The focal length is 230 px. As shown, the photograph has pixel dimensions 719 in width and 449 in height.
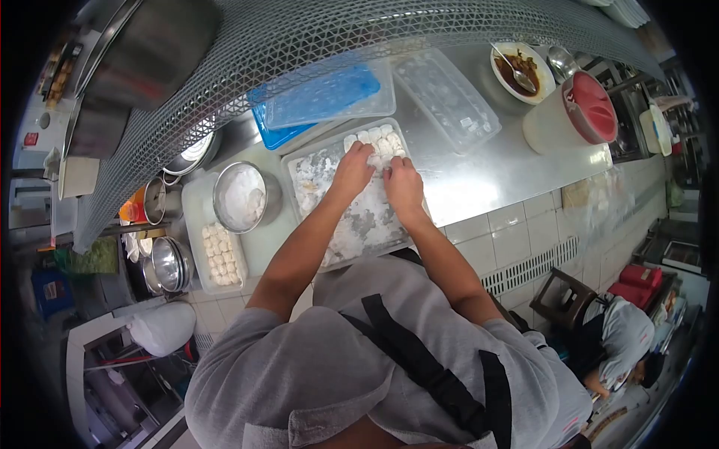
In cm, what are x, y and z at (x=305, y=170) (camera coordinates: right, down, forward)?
(-14.9, -13.0, 55.8)

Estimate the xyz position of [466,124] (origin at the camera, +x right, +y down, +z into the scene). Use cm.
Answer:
(26.4, -25.2, 51.7)

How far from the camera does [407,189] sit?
44.1 cm

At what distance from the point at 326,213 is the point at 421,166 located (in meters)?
0.260

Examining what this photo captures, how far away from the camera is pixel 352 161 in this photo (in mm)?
443

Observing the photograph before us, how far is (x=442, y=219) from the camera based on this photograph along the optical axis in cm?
53.7

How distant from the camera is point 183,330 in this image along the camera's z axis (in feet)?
4.413

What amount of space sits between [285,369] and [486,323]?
0.271 meters

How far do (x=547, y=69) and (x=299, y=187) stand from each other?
32.68 inches

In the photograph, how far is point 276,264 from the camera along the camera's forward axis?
36.1 centimetres

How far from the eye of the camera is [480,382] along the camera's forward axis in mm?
156

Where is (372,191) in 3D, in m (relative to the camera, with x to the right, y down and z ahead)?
(0.020, -0.072, 0.543)

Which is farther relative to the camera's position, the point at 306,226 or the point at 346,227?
the point at 346,227

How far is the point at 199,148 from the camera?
0.539m

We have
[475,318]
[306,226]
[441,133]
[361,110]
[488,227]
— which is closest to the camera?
[475,318]

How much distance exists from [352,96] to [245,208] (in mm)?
364

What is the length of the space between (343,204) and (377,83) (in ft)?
0.914

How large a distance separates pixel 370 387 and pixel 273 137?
51.7cm

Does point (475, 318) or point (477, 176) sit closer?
point (475, 318)

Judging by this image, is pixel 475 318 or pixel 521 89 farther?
pixel 521 89

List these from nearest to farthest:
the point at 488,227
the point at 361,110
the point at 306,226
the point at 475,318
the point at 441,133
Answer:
the point at 475,318 → the point at 306,226 → the point at 361,110 → the point at 441,133 → the point at 488,227

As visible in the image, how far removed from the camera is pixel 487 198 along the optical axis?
53.5 centimetres

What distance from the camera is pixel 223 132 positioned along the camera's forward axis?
550 millimetres
